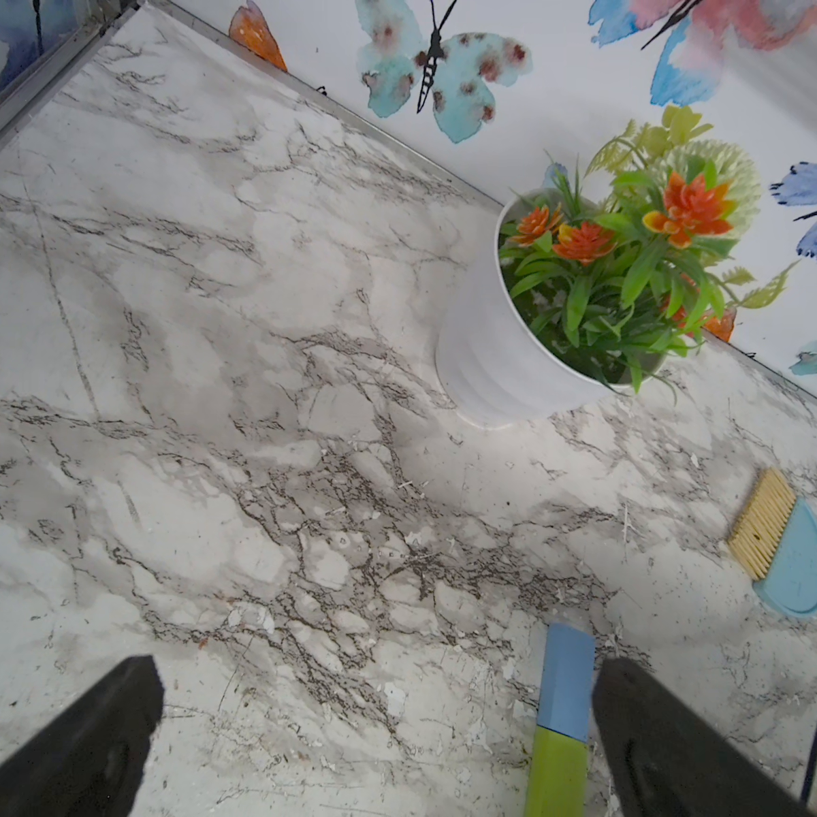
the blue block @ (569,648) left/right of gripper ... Right.
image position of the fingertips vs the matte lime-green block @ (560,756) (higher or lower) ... Higher.
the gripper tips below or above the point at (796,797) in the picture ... Above.
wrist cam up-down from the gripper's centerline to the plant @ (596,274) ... Up by 4 centimeters.
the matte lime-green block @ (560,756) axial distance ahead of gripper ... 10 centimeters.
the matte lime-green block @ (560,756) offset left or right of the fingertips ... Right by 12 centimeters.
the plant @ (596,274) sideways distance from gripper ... Right by 11 centimeters.
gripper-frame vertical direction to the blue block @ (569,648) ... Down.
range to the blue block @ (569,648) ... 31 centimeters.
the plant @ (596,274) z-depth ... 23 centimeters.
